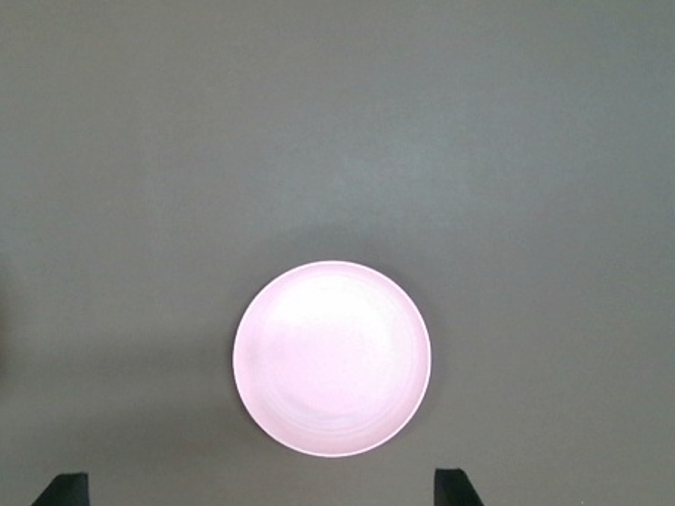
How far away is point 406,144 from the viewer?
0.605 metres

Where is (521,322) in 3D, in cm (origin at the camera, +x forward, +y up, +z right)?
(61.6, -7.2, 19.0)

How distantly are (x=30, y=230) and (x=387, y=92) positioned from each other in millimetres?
393

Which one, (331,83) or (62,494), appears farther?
(331,83)

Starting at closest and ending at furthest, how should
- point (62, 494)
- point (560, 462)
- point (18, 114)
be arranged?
point (62, 494), point (18, 114), point (560, 462)

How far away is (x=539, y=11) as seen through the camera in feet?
2.007

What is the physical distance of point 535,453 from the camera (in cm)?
61.9

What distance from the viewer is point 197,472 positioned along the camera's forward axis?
0.598 m

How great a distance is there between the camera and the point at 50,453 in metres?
0.589

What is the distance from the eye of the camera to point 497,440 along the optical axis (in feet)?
2.021

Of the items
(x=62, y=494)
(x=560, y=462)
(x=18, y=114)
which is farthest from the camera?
(x=560, y=462)

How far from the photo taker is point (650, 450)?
626mm

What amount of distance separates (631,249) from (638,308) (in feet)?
0.202

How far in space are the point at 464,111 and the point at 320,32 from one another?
0.546 feet

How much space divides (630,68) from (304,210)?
36.4 centimetres

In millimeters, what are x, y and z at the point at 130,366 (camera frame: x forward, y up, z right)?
(593, -118, -215)

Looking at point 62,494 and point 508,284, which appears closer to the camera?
point 62,494

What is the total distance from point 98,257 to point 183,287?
93 millimetres

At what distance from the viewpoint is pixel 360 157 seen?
23.74 inches

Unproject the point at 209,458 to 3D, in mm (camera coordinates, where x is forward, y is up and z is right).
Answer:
(599, -215, -135)

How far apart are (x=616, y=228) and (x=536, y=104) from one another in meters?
0.152

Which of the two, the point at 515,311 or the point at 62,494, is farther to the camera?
the point at 515,311

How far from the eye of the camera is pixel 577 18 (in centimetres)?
61.4
